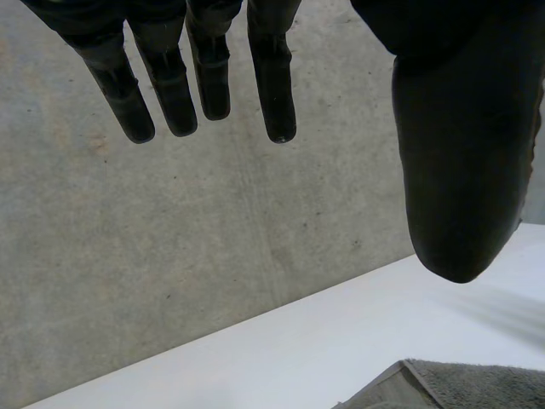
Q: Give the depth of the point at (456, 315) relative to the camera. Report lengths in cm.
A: 51.0 centimeters.
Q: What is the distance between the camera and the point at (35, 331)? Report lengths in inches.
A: I'd say 22.6 inches.
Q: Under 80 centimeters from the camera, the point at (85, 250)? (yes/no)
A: yes
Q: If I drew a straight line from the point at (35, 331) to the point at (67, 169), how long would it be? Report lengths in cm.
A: Roughly 28.7 centimeters in a straight line.
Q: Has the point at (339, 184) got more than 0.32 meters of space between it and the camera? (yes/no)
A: yes
